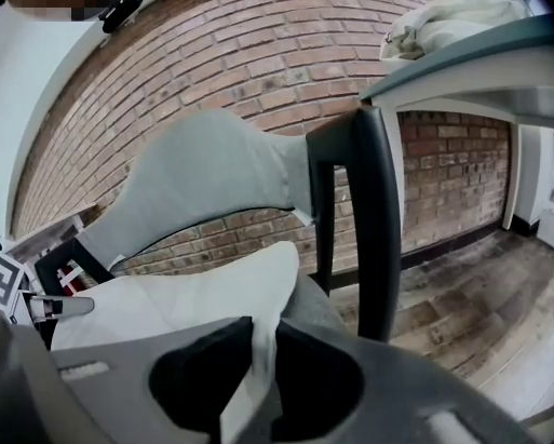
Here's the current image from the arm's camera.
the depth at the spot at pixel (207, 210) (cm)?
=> Its depth is about 37.2cm.
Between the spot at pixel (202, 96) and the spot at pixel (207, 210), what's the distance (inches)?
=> approx 15.9in
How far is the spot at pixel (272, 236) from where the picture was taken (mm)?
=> 634mm, roughly.
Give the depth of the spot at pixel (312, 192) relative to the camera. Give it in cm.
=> It's 20.8cm away.
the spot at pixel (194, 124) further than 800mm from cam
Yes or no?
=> no
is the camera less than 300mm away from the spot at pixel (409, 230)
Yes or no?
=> no
